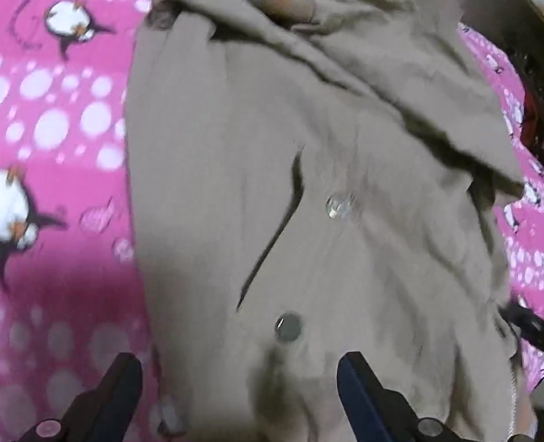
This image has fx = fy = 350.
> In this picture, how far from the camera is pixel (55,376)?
11.8 centimetres
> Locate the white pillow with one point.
not found
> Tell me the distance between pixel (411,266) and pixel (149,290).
15.3 centimetres
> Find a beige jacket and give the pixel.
(331,166)
